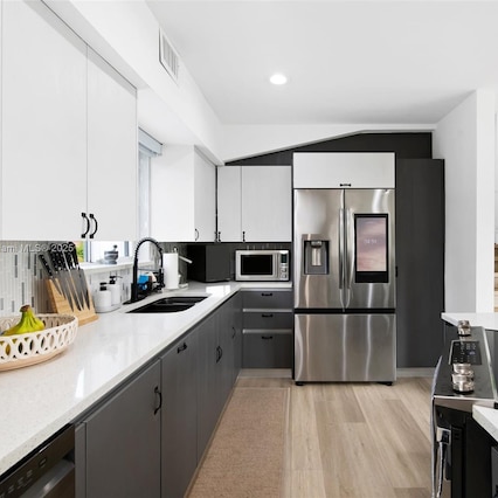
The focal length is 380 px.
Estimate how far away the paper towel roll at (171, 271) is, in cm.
308.6
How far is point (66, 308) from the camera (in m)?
1.727
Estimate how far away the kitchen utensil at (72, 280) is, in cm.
185.3
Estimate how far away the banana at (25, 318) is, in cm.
126.0
